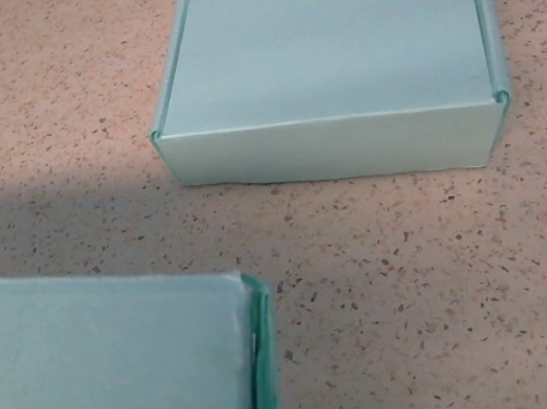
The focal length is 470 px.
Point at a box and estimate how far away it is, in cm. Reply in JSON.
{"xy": [335, 73], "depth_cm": 20.6}
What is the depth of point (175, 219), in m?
0.25
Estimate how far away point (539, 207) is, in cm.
20.1
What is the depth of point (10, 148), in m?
0.31
